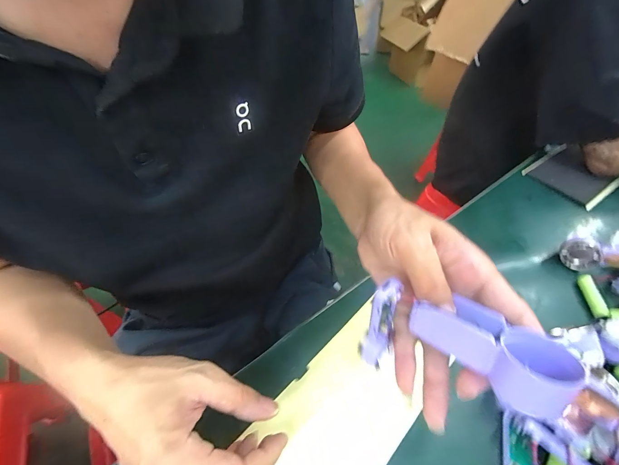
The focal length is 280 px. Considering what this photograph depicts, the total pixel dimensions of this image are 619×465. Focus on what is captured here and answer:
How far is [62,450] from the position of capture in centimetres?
85.5

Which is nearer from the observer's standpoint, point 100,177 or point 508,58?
point 100,177

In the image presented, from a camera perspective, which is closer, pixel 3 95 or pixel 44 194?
pixel 3 95

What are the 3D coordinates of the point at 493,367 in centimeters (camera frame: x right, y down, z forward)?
(11.3, 8.3, 17.0)

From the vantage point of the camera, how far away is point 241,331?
1.449ft

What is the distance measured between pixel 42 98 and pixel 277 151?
0.173 meters

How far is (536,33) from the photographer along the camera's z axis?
0.511m

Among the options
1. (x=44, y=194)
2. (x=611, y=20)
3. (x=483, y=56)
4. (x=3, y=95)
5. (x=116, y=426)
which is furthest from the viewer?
(x=483, y=56)

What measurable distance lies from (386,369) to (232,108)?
0.288m

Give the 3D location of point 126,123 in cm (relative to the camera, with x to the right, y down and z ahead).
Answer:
(-12.3, -7.3, 18.6)

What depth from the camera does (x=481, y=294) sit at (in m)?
0.192

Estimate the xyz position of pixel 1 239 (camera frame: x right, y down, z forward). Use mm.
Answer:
(-250, 6, 224)

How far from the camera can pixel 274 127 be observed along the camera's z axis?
26.3 centimetres

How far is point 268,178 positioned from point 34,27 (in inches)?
7.61

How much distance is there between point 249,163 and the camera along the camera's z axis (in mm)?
281

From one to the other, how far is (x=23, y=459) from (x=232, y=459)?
0.690 metres

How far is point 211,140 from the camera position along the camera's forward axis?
24.4cm

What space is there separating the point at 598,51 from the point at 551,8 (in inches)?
5.07

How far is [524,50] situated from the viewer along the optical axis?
0.539m

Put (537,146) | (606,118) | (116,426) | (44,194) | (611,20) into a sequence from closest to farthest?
(116,426) → (44,194) → (611,20) → (606,118) → (537,146)

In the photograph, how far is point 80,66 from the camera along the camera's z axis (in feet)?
0.520

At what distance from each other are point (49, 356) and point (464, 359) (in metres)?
0.308
